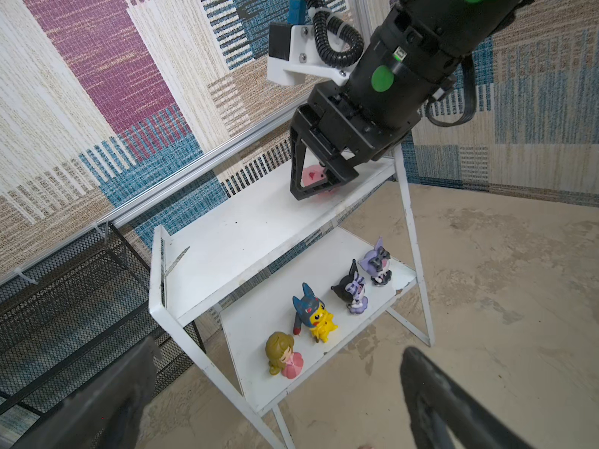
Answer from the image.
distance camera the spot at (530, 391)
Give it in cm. 38cm
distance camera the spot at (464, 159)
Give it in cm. 75cm
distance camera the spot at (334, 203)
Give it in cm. 27cm
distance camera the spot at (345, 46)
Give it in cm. 20cm
